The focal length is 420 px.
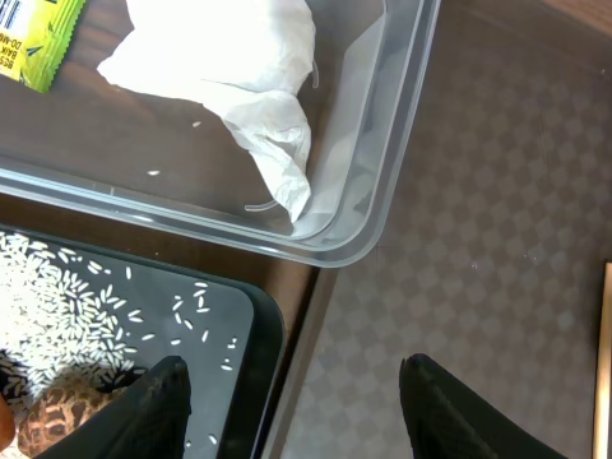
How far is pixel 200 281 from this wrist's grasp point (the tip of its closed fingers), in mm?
139

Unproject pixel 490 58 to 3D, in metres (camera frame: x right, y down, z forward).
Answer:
(0.115, -0.107, 0.260)

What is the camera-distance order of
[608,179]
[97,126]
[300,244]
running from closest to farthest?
[300,244]
[97,126]
[608,179]

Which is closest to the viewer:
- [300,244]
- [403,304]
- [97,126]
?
[300,244]

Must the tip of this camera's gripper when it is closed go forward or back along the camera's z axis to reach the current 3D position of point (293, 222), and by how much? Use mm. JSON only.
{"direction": "forward", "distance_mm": 123}

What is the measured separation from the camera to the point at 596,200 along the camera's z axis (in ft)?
0.918

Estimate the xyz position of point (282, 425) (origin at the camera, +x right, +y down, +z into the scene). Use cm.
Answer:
(-1.3, 11.1, 23.3)

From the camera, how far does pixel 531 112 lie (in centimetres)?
26.7

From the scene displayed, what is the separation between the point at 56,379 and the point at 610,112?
0.374 m

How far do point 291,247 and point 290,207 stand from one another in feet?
0.262

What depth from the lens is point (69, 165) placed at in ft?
0.682

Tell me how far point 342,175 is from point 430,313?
0.394 feet

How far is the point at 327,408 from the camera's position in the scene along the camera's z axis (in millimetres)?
240

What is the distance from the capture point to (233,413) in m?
0.229

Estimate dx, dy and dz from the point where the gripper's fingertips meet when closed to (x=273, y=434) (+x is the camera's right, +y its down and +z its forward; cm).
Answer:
(-1.5, 8.2, 13.7)

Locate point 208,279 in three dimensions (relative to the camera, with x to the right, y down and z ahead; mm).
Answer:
(-53, 27, 225)

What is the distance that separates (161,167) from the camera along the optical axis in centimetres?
21.8

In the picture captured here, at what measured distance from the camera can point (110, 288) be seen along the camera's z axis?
0.694 ft

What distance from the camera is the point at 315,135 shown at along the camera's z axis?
0.774 feet

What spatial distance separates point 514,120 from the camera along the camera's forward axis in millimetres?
265

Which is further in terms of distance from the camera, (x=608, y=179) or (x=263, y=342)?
(x=608, y=179)

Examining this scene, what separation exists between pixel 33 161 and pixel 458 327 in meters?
0.256

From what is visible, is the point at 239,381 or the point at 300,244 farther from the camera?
the point at 239,381

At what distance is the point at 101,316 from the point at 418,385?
0.181 metres

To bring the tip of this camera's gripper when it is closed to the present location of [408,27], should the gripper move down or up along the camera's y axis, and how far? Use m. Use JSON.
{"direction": "up", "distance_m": 0.109}

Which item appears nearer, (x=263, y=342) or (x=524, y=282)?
(x=263, y=342)

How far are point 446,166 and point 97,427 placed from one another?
236mm
